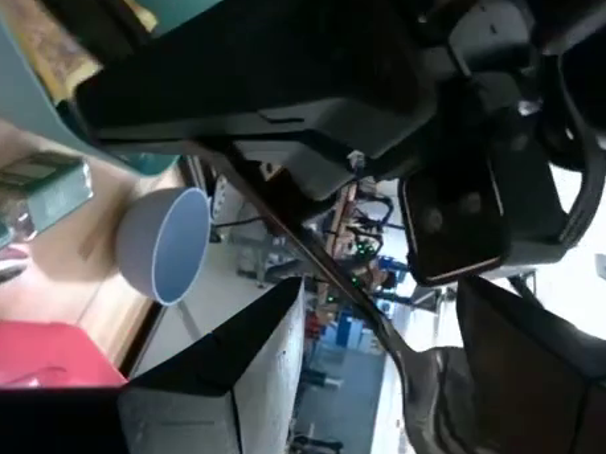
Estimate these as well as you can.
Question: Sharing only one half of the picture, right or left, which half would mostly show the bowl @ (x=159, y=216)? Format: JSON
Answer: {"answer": "left"}

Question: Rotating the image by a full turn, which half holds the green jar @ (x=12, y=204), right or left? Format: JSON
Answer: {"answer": "left"}

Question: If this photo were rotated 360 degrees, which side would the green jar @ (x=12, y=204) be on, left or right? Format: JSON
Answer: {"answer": "left"}

